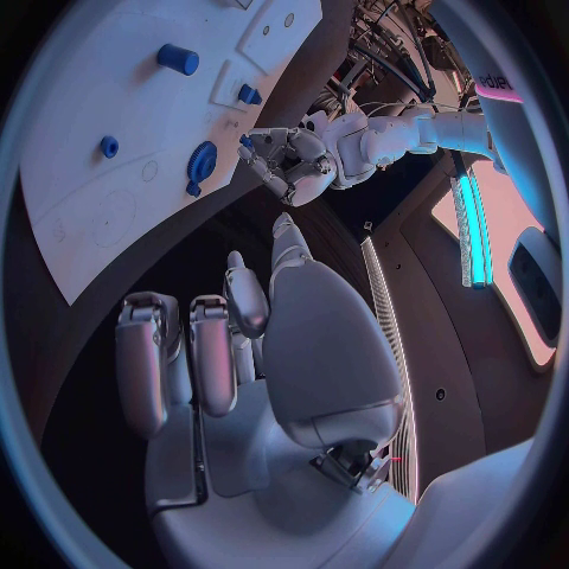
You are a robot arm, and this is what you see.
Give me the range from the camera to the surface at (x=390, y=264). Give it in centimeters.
211 centimeters.
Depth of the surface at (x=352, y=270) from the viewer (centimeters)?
190 centimeters.
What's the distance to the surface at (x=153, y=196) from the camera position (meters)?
0.17 meters.
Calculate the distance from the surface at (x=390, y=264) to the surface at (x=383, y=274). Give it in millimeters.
168 millimeters.
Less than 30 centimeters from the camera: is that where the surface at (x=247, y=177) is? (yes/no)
No.
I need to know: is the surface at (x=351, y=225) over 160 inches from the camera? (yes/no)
No.
